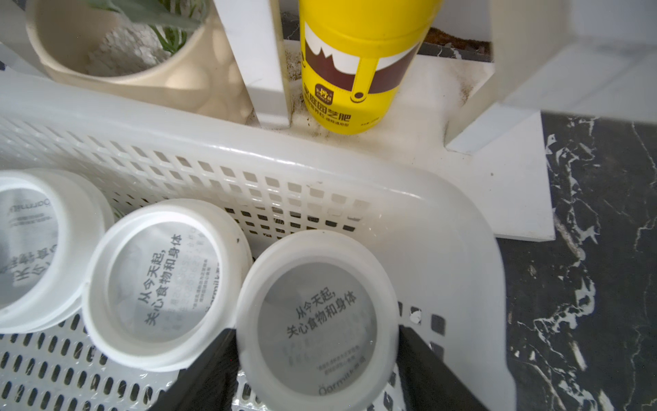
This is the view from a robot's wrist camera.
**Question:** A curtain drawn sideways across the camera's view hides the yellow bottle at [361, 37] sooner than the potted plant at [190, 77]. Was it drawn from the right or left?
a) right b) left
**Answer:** a)

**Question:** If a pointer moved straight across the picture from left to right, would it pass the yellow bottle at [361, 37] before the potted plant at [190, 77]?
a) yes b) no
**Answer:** b)

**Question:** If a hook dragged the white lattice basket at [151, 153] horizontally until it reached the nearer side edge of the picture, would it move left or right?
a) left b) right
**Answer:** a)

